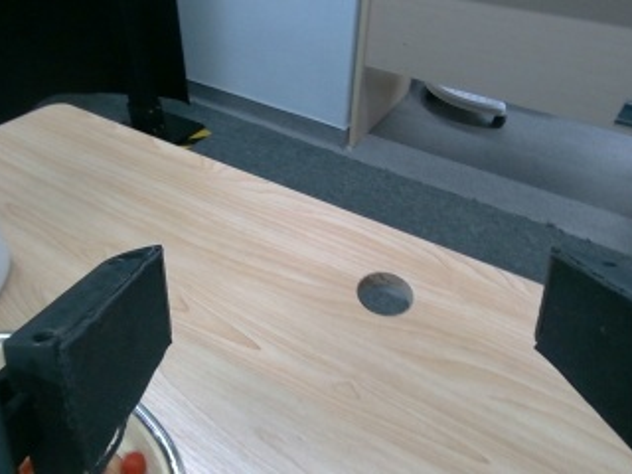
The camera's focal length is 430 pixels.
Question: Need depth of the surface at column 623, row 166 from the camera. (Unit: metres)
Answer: 1.62 m

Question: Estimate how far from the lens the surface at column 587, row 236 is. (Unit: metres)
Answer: 1.33 m

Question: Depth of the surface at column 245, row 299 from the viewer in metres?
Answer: 0.37 m

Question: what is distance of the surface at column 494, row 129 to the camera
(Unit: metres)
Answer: 1.79 m

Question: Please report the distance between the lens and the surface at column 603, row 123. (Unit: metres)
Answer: 1.21 m

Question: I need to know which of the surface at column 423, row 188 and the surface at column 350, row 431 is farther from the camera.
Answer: the surface at column 423, row 188

